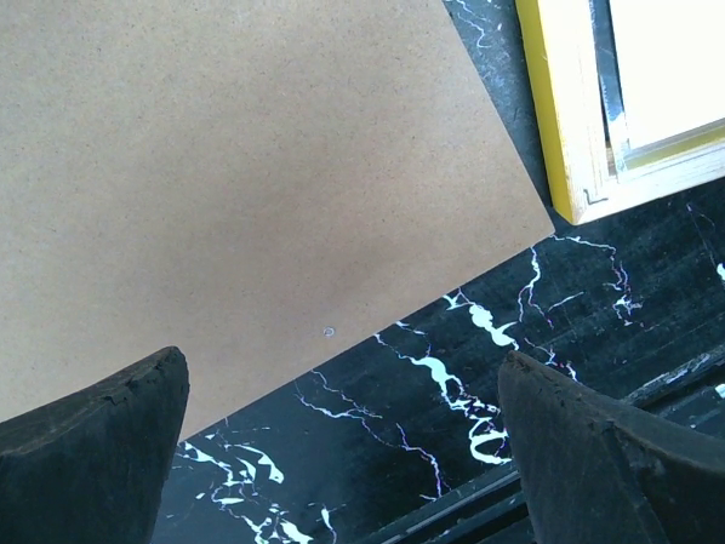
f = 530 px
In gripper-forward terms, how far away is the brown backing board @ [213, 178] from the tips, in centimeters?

The brown backing board @ [213, 178] is 7.4 centimeters ahead.

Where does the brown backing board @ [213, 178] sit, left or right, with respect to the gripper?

Going by the photo, left.

